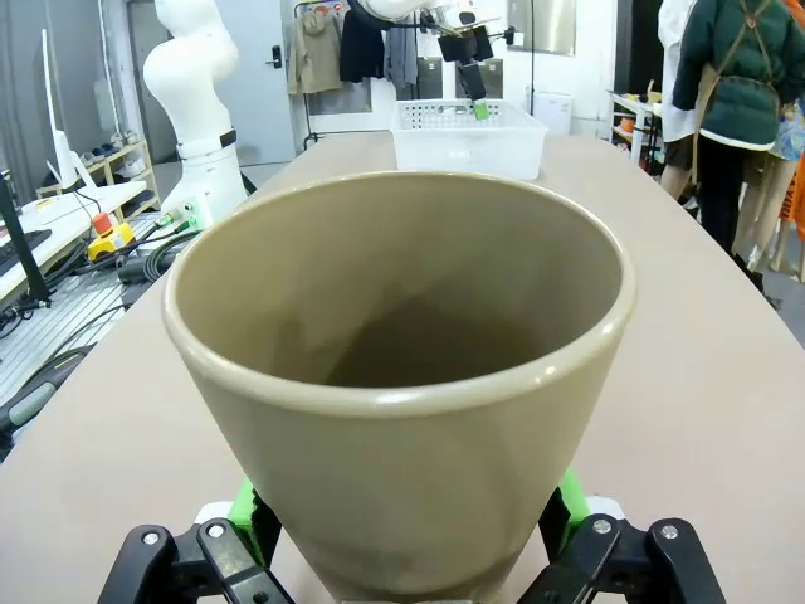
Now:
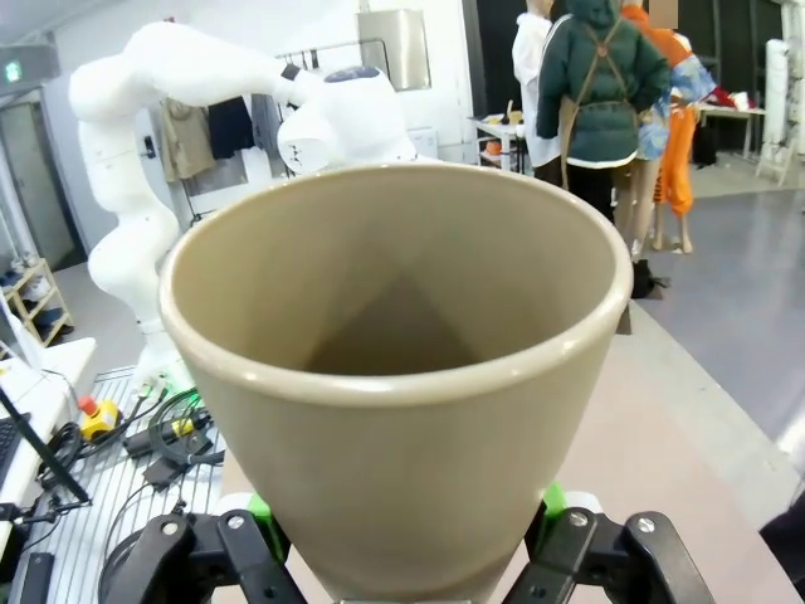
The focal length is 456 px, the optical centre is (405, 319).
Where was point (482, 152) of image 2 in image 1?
[615, 127]
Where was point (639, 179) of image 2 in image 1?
[771, 180]
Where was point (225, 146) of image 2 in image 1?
[354, 71]
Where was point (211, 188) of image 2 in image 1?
[333, 110]
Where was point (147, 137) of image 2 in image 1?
[276, 47]
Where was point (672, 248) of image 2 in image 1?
[789, 273]
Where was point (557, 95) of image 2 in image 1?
[699, 61]
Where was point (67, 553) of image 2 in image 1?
[14, 359]
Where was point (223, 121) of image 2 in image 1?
[356, 46]
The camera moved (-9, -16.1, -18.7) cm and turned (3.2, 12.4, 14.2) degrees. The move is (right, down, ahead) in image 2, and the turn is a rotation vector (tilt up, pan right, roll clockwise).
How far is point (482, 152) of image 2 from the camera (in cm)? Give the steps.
Match in image 1: (615, 127)
Lens distortion: too large to triangulate
Estimated depth ≈ 318.5 cm
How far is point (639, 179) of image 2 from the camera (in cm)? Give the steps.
Match in image 1: (771, 180)
Lens distortion: too large to triangulate
Estimated depth ≈ 197.5 cm
